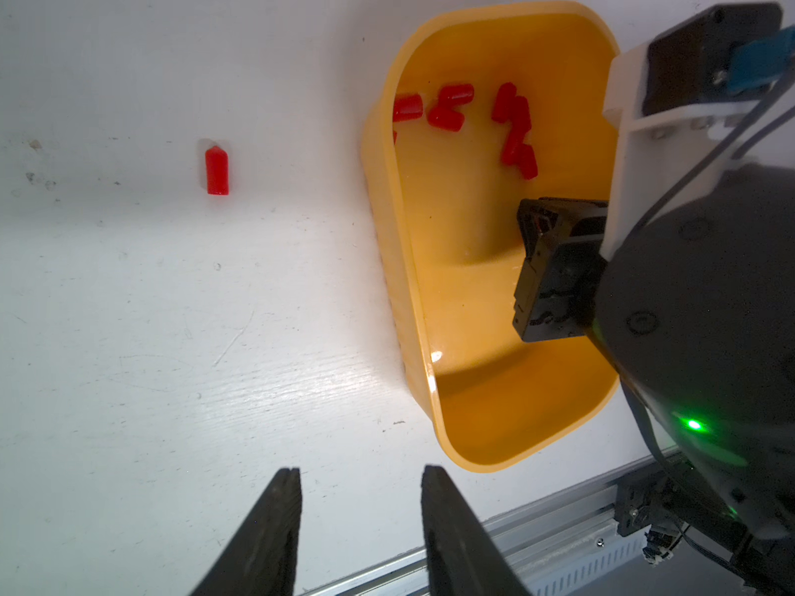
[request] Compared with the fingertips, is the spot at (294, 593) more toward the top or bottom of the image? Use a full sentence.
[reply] The spot at (294, 593) is nearer the bottom of the image than the fingertips.
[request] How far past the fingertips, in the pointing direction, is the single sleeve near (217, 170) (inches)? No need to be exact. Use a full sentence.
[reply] In the pointing direction, the distance still to close between the jaws and the single sleeve near (217, 170) is 5 inches.
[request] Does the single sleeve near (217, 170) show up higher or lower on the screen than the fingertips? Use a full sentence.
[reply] In the 2D image, the single sleeve near (217, 170) appears higher than the fingertips.
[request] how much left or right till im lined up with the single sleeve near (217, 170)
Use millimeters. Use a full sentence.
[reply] The horizontal offset in the image from the tool tip to the single sleeve near (217, 170) is 81 millimeters to the left.
